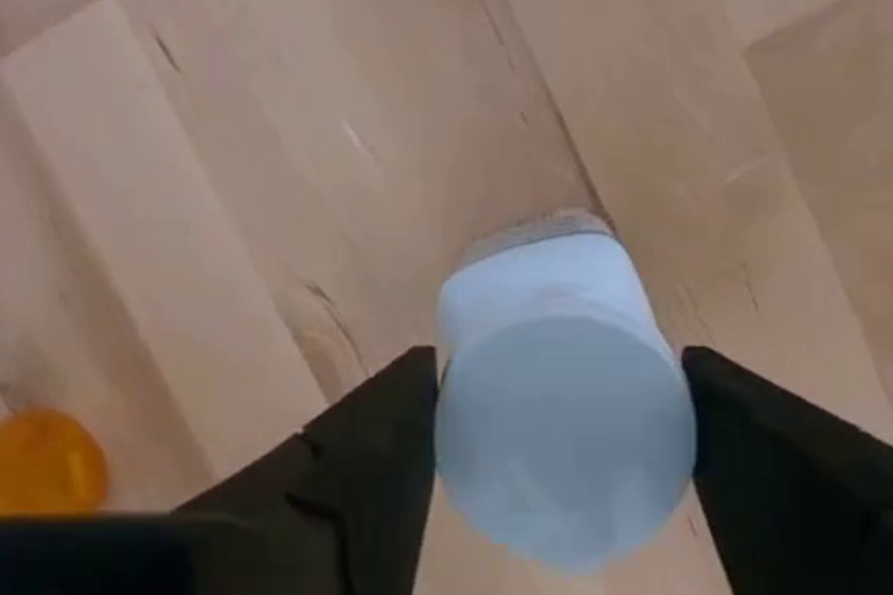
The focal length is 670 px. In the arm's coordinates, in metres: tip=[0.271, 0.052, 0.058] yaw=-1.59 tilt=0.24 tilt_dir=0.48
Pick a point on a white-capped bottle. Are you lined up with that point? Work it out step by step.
White-capped bottle: at (566, 423)
Spot straight below the gripper: (567, 370)
Offset right in the image ≈ 0.001 m
Offset up in the image ≈ -0.003 m
Image right, in the arm's axes = (cos(yaw), sin(yaw)) = (cos(-1.59), sin(-1.59)) = (-0.019, -1.000)
Image up, in the arm's axes = (-sin(yaw), cos(yaw)) = (1.000, -0.019)
Move = offset right × image right + offset up × image up = 0.001 × (-0.019, -1.000) + (-0.003) × (1.000, -0.019) = (-0.003, -0.001) m
Target = tip + move = (0.271, 0.052) + (-0.003, -0.001) = (0.268, 0.051) m
Distance to move = √((-0.003)² + (-0.001)²) = 0.003 m
Lined up (within 0.02 m)? 0.003 < 0.02, so yes
